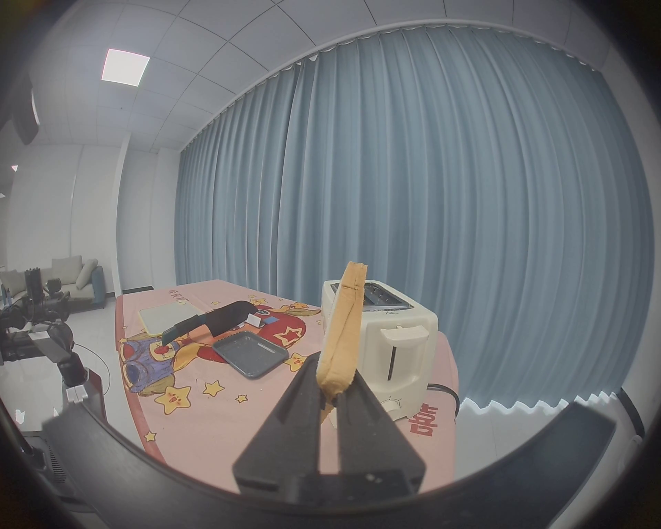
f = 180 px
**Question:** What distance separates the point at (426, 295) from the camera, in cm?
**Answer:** 90.4

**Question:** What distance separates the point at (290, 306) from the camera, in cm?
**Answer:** 64.3

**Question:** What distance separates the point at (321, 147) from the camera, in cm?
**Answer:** 114.1

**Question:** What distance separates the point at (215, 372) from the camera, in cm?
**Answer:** 26.7

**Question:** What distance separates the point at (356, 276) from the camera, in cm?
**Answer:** 9.6

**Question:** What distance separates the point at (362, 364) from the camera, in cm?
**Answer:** 17.4

